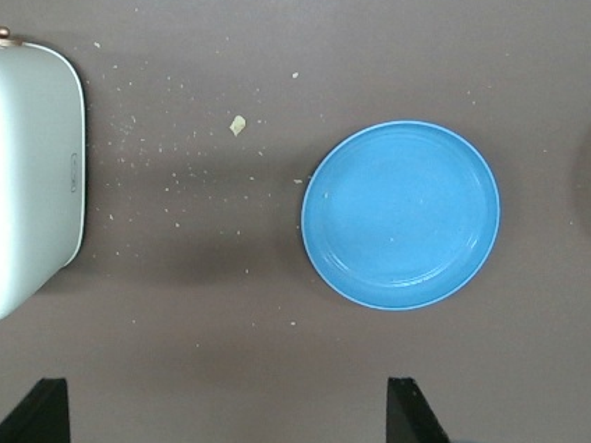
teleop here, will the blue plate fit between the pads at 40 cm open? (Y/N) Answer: Y.
